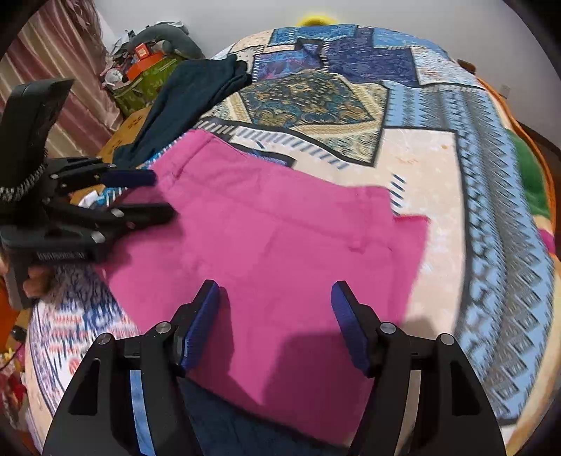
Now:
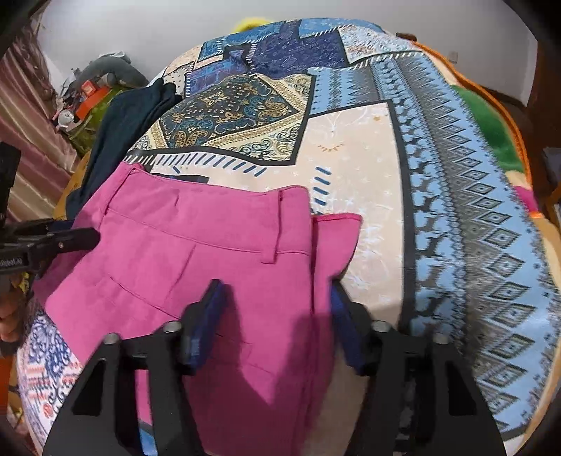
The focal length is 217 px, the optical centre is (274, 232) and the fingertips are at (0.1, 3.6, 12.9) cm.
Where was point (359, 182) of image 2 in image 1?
[430, 196]
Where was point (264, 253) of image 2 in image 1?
[352, 240]
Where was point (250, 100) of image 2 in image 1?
[332, 98]
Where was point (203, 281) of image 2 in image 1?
[291, 260]
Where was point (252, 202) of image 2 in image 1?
[341, 193]
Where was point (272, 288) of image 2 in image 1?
[360, 272]
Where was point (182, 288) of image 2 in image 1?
[270, 263]
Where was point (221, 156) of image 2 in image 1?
[308, 143]
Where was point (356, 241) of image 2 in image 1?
[430, 241]
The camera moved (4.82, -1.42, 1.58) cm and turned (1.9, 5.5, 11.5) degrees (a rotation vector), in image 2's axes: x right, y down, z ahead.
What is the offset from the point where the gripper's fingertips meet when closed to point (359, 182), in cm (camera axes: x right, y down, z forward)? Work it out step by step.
Match in image 1: (430, 196)
Lens distortion: too large to triangulate
Depth by eye ≈ 14.4 cm
Right of the camera ≈ 6.1 cm
Down from the camera ≈ -3.6 cm
From the fingertips = (right, down, depth) - fingertips = (6.1, -3.6, 14.4) - (0.1, 3.6, 12.9) = (6.0, -7.2, 1.5) cm
Is that point where the fingertips would close? no
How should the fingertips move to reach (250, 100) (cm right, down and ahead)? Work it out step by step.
Match in image 1: (332, 98)
Lens distortion: too large to triangulate
Depth by eye ≈ 23.6 cm
Right of the camera ≈ -3.0 cm
Down from the camera ≈ -16.7 cm
From the fingertips = (right, down, depth) - fingertips = (-3.0, -16.7, 23.6) - (0.1, 3.6, 12.9) = (-3.1, -20.3, 10.7) cm
Is that point where the fingertips would close? no
